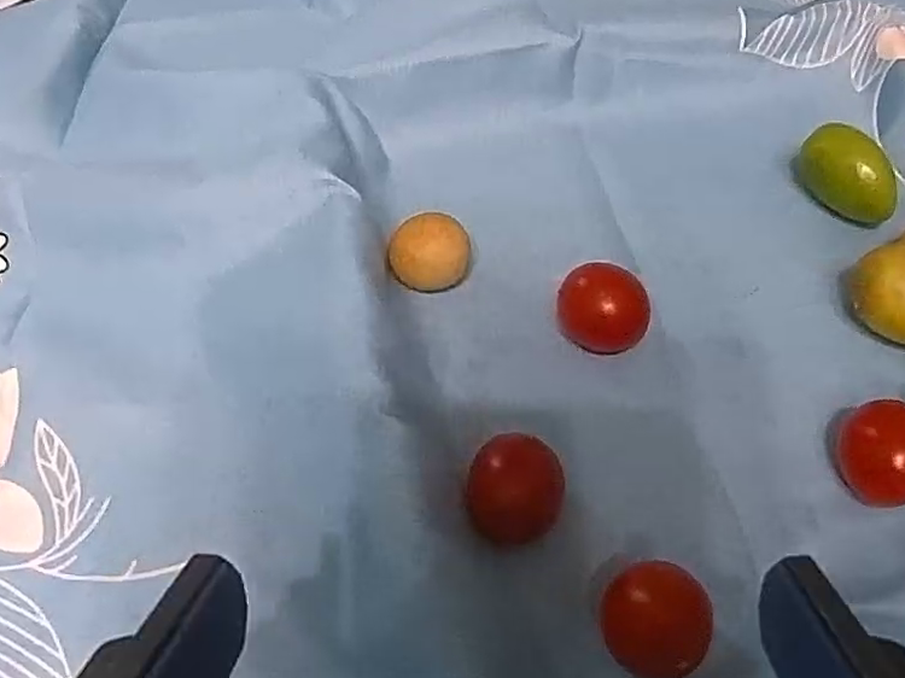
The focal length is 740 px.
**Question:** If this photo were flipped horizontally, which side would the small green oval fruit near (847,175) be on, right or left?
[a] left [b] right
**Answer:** a

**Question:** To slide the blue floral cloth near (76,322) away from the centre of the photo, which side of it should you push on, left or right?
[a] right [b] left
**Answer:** a

